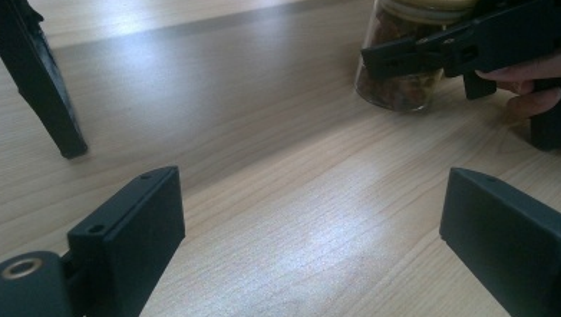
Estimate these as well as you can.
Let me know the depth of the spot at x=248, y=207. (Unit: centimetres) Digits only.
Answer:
17.3
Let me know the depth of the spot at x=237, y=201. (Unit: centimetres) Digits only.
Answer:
17.6
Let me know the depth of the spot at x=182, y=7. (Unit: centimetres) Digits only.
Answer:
37.0
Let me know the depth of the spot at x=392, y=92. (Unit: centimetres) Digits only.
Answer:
23.8
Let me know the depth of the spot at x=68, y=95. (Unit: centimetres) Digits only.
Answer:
23.5
